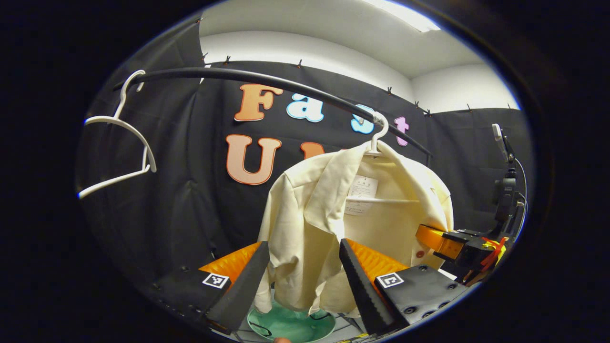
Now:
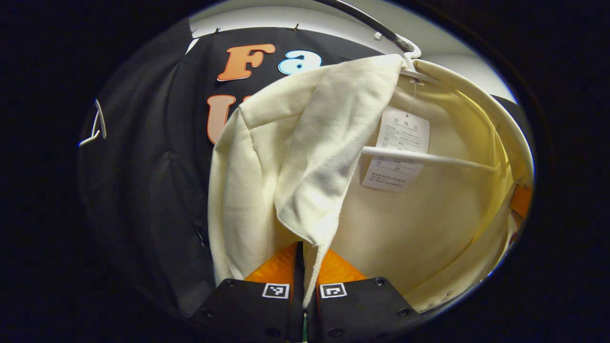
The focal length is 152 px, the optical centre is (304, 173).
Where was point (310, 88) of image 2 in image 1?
[320, 169]
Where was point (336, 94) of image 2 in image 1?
[332, 177]
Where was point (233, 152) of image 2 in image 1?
[286, 198]
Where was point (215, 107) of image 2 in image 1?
[234, 146]
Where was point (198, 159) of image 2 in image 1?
[216, 190]
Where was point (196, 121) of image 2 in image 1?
[215, 155]
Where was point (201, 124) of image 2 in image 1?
[219, 158]
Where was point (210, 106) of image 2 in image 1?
[229, 145]
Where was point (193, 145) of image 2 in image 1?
[212, 177]
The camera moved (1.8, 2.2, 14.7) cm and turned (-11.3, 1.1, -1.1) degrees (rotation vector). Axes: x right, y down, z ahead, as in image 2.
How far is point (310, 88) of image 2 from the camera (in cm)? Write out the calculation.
In image 1: (320, 169)
Lens distortion: too large to triangulate
Depth by eye ~ 11.1 cm
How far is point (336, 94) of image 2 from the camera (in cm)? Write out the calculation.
In image 1: (332, 177)
Lens distortion: too large to triangulate
Depth by eye ~ 9.2 cm
